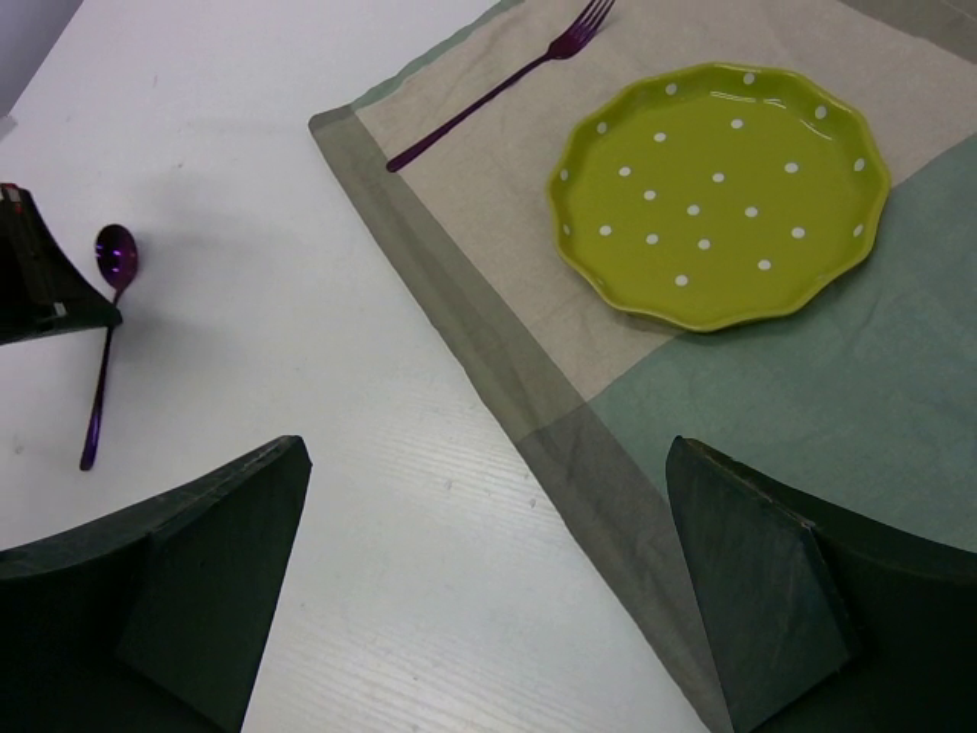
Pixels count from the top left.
Given the yellow-green dotted plate near (724, 190) and the fork near (582, 31), which one is closer to the end-effector's fingertips?

yellow-green dotted plate

In the photo, is the fork near (582, 31) right or left of the placemat near (846, 397)?

left

The fork near (582, 31) won't move. To reach it, does the placemat near (846, 397) go up or down in the image?

up

The fork near (582, 31) is fixed in place. Closer to the camera or farther from it: which way does the placemat near (846, 397) have to go to reach it?

farther

